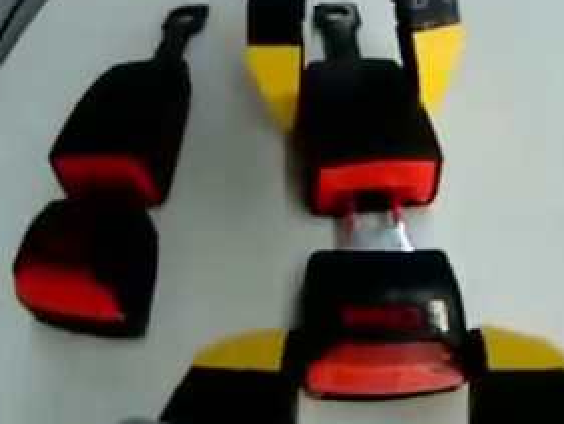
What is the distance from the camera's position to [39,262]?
0.130 m

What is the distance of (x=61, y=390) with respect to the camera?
0.136 metres

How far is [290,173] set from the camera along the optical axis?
0.595ft

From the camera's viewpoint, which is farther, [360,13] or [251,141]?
[360,13]

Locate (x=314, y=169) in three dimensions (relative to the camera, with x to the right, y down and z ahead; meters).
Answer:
(0.011, -0.015, 0.149)

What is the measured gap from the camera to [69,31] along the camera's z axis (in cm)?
26.7

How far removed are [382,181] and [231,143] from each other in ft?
0.251

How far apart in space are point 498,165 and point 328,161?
0.282 feet

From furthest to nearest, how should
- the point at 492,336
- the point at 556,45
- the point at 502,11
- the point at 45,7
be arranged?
the point at 45,7 → the point at 502,11 → the point at 556,45 → the point at 492,336

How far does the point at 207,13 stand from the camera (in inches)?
9.89

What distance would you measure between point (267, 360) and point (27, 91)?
0.237m

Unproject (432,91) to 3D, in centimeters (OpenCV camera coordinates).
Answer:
(6.2, -5.0, 16.3)

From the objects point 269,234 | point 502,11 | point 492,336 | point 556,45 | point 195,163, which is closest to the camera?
point 492,336

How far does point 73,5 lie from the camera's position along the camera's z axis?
0.950 feet

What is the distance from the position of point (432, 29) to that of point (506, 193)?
78mm

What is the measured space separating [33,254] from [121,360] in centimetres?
4.8

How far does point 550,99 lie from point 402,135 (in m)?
0.116

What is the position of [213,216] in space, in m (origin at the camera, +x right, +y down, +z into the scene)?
(-0.028, 0.002, 0.173)

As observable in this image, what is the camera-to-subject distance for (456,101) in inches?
7.78

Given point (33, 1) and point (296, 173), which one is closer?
point (296, 173)

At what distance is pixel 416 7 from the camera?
0.139 m

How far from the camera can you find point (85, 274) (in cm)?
12.8

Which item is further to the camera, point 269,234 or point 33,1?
point 33,1
